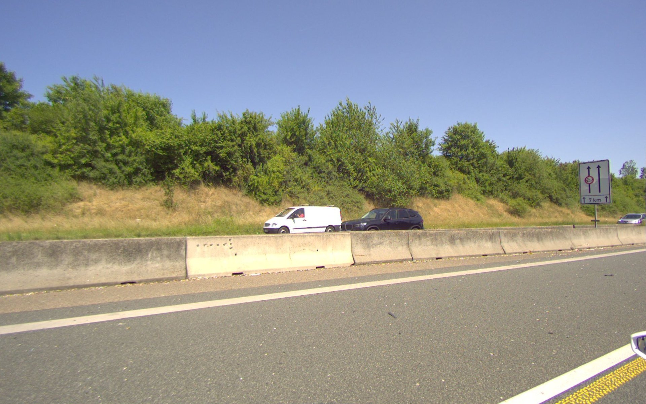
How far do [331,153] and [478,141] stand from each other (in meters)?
32.1

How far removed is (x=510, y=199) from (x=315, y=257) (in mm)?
53175

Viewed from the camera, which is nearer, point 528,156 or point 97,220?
point 97,220

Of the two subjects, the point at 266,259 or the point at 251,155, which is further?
the point at 251,155

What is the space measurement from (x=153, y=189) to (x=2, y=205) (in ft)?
30.3

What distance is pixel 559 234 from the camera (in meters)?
12.9

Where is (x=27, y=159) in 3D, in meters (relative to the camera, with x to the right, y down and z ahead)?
(-21.17, -3.07, 23.52)

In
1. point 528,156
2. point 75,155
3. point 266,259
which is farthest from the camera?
point 528,156

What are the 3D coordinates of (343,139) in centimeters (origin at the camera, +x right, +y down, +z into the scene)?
(217, -745, 3953)

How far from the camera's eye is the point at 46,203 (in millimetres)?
22375

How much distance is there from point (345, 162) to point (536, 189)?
4085 cm

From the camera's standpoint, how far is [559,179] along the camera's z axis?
68140 millimetres

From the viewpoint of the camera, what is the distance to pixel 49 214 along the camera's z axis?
72.0 ft

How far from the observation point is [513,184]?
58407mm

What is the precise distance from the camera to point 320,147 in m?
40.9

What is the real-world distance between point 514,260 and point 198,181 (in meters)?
27.9

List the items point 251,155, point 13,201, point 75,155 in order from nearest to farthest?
point 13,201 → point 75,155 → point 251,155

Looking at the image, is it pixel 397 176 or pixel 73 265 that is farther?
pixel 397 176

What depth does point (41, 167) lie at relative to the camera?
23.9m

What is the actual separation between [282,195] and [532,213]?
4359cm

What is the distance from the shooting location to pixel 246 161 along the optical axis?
33597 millimetres

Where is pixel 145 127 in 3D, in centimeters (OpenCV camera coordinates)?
(-1925, -793, 3550)

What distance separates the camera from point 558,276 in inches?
291
